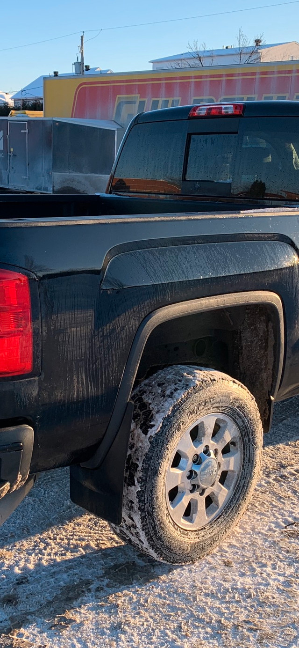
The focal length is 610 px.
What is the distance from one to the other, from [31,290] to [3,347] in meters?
0.19

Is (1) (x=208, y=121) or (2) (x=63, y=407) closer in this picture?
(2) (x=63, y=407)

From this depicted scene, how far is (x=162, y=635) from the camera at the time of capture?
7.18 ft

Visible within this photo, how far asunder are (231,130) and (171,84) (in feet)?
59.3

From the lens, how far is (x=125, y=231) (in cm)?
217

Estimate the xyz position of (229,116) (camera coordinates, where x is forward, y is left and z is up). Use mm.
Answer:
(3662, -481, 1252)

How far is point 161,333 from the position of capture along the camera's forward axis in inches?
102

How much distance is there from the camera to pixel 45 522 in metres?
2.94

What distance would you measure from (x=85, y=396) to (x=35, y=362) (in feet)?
0.81

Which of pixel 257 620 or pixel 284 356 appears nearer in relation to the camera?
pixel 257 620

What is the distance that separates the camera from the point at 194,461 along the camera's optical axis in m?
2.50

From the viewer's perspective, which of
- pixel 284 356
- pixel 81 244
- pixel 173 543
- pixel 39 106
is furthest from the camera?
pixel 39 106

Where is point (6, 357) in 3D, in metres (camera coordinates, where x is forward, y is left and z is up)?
(1.89, 0.44, -0.11)

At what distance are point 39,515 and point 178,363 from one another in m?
1.06

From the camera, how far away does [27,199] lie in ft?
11.5

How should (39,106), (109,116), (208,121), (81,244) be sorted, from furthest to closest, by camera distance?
1. (39,106)
2. (109,116)
3. (208,121)
4. (81,244)

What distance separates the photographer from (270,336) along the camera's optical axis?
9.29 ft

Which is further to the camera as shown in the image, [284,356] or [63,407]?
[284,356]

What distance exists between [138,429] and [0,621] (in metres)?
0.86

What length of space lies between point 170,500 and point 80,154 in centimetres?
1736

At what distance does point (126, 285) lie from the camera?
214 centimetres

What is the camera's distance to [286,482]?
131 inches

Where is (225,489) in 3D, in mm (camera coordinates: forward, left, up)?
(2617, -330, -713)
